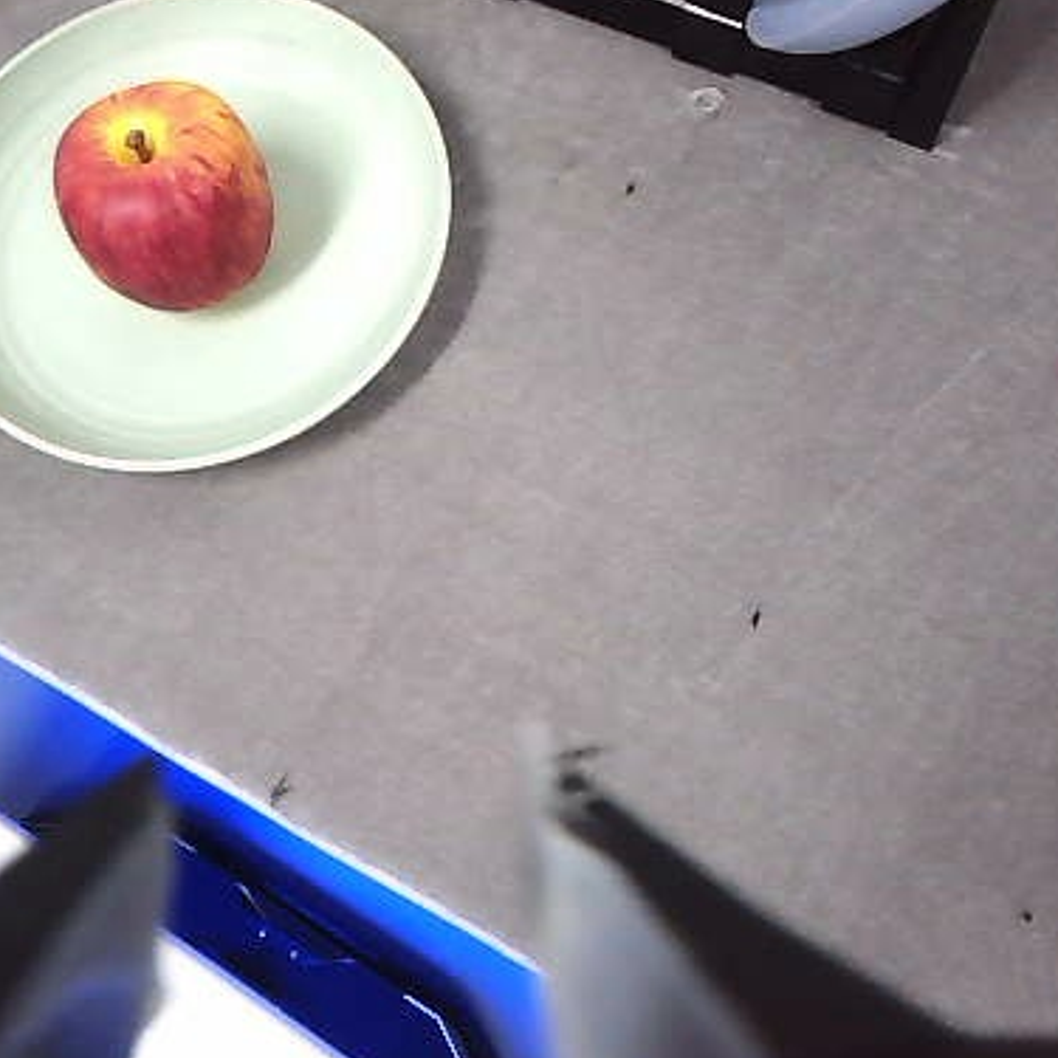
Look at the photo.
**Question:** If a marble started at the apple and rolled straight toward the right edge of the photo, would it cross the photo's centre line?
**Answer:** yes

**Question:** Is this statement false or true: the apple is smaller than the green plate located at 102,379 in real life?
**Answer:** true

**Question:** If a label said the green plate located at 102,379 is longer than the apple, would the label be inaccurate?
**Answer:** no

